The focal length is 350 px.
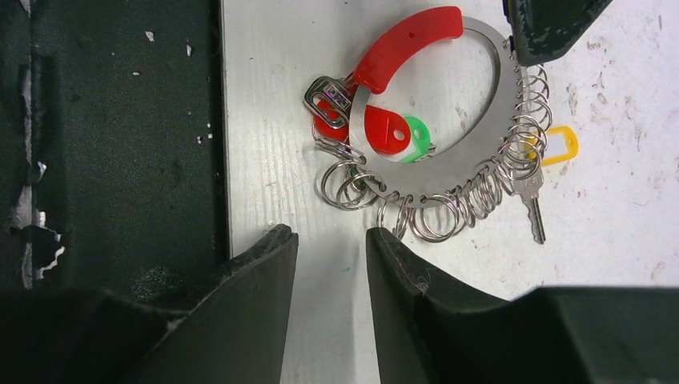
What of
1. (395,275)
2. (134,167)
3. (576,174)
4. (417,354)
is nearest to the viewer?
(417,354)

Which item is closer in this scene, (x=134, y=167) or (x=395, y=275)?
(x=395, y=275)

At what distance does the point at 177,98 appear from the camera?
0.140 metres

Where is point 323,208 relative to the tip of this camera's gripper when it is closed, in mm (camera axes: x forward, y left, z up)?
(10, 3, 10)

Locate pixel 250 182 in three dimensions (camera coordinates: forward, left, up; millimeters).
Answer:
(148, 37, 4)

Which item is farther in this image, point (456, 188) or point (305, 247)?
point (456, 188)

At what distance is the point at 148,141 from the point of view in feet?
0.442

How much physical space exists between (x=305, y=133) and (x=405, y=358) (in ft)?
0.361

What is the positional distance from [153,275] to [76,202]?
0.038 meters

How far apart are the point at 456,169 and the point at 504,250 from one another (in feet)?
0.184

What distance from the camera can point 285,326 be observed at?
0.127 m

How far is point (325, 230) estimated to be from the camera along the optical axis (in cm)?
15.9

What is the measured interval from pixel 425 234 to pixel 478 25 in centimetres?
13.0

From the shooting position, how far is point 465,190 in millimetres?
191

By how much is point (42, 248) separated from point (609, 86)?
342 mm

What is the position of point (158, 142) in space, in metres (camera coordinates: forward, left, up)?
(0.136, 0.070, 0.019)

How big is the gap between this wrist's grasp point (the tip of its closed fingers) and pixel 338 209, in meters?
0.017

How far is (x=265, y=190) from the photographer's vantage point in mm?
151

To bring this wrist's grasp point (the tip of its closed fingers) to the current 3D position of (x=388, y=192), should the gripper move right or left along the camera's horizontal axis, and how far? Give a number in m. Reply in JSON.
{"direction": "right", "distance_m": 0.028}

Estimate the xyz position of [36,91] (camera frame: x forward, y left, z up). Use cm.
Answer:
(12.2, 10.6, 3.5)

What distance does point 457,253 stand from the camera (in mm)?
186

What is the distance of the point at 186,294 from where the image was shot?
0.248 ft

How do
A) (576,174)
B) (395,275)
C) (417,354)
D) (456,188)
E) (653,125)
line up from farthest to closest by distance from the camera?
1. (653,125)
2. (576,174)
3. (456,188)
4. (395,275)
5. (417,354)

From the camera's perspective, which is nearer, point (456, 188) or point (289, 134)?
point (289, 134)

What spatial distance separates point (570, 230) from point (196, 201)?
0.224 m

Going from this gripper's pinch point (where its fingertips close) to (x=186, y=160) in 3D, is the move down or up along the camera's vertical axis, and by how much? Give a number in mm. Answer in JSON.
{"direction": "up", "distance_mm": 31}

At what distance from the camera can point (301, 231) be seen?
15.5 cm
